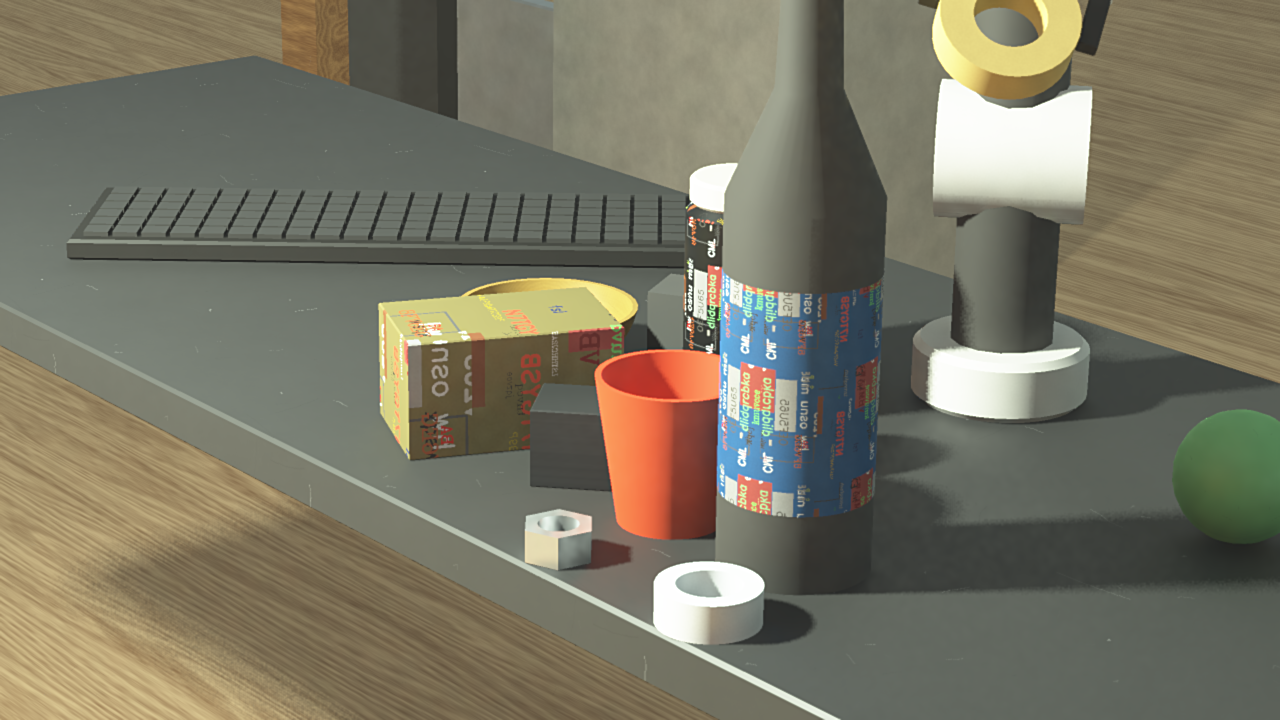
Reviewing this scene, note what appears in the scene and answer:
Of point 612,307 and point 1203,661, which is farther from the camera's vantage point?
point 612,307

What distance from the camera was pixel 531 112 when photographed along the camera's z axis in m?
4.582

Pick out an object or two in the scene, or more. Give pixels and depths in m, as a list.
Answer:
- cube [568, 439]: 1.408 m
- ball [1231, 476]: 1.323 m

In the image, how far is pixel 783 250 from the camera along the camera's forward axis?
123.9cm

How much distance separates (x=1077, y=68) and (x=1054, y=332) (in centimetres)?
406.9

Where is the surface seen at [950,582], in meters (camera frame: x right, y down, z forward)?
(0.149, 0.107, 1.310)

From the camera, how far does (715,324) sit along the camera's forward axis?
1486mm

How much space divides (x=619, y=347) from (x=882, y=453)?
0.502ft

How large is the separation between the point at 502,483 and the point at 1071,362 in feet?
1.093

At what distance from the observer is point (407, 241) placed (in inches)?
70.39

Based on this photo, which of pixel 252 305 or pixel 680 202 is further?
pixel 680 202

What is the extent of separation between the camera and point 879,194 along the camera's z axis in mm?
1253

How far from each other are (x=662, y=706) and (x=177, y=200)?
107.7 centimetres

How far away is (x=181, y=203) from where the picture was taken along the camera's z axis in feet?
6.087

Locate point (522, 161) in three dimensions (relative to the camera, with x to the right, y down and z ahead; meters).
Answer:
(-0.088, -0.148, 2.037)

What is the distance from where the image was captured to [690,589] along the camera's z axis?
127.3cm

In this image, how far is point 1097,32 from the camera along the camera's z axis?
1.171 m

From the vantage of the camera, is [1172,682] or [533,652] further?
[533,652]
